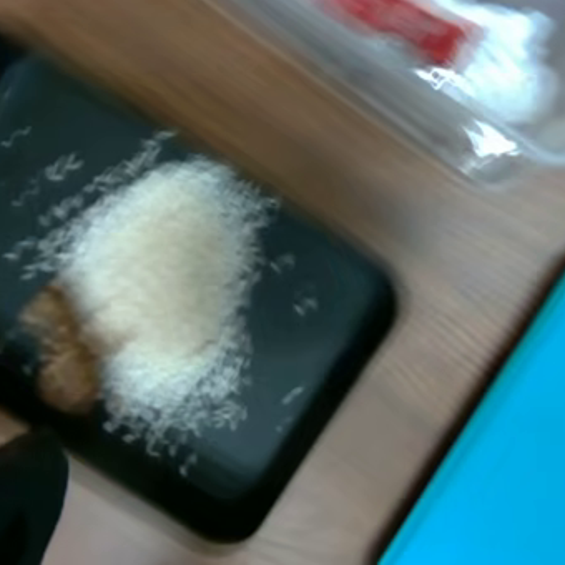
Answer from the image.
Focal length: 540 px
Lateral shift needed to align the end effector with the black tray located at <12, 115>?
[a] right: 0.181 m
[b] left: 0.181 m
b

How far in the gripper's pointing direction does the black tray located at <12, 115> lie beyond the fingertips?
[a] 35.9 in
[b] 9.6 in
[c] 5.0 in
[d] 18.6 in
b

